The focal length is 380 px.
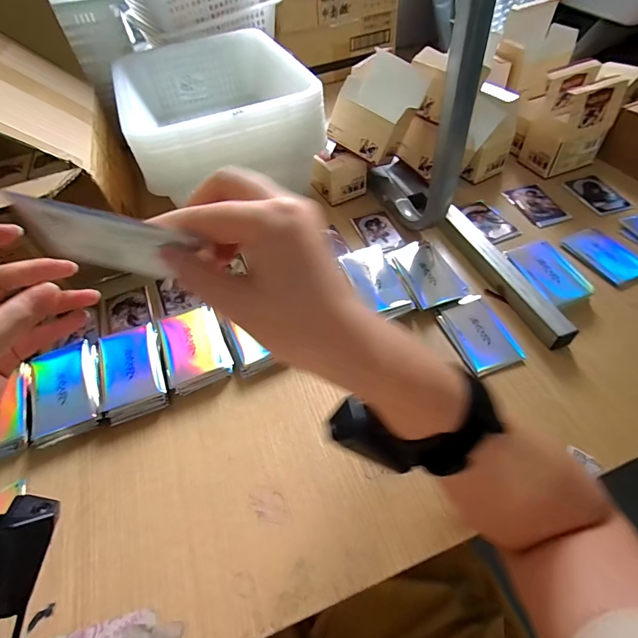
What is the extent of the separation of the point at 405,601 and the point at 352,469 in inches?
6.81

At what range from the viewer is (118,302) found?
1.706 ft

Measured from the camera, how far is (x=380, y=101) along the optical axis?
2.064ft

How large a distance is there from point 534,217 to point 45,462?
703 millimetres

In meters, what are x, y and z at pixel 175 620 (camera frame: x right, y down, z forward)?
(-0.116, 0.244, 0.304)

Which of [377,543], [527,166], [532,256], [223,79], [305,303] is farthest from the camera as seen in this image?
[223,79]

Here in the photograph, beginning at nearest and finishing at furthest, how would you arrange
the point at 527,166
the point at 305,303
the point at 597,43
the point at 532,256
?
1. the point at 305,303
2. the point at 532,256
3. the point at 527,166
4. the point at 597,43

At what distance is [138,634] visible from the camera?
0.299 meters

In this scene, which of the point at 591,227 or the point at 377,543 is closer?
the point at 377,543

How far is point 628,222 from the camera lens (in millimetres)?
535

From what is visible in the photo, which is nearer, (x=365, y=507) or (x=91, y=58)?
(x=365, y=507)

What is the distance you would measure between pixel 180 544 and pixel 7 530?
14.0cm

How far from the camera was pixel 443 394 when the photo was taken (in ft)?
0.663

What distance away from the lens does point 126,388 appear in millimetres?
417

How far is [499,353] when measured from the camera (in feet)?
1.383

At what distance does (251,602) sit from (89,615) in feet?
0.449

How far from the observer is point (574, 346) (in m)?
0.425

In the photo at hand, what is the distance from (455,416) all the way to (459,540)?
0.177m

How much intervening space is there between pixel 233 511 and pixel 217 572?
0.156 feet

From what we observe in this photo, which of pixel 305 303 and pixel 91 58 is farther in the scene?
pixel 91 58

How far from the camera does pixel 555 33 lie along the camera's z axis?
0.650 m

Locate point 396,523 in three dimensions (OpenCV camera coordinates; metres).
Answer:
(0.068, 0.180, 0.330)

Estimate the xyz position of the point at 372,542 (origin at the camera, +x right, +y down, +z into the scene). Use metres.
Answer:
(0.046, 0.192, 0.324)
